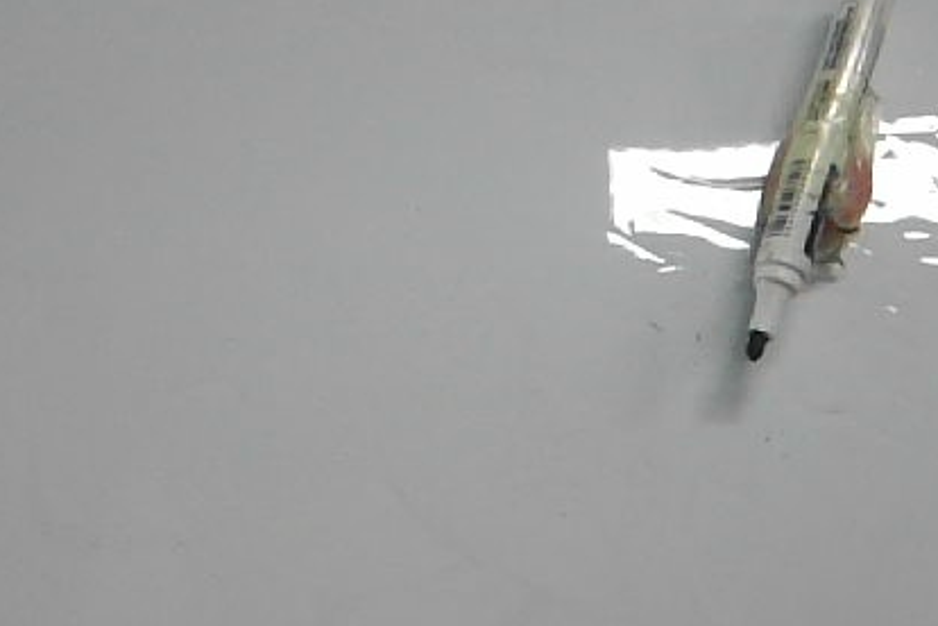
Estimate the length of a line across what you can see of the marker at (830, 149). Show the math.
Real span ≈ 2.5 cm
Edges: (789, 134), (871, 165)
Span in the image = sqrt((871 - 789)^2 + (165 - 134)^2) = 88 px
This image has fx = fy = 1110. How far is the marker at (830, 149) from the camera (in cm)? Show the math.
Distance from the camera = focal length * real span / span in the image = 1110 * 2.5 / 88 = 31.5 cm
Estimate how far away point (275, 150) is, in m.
0.33
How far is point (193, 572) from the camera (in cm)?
29.6
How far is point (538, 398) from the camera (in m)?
0.31
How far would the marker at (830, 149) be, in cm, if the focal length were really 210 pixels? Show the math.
Distance from the camera = focal length * real span / span in the image = 210 * 2.5 / 88 = 6.0 cm
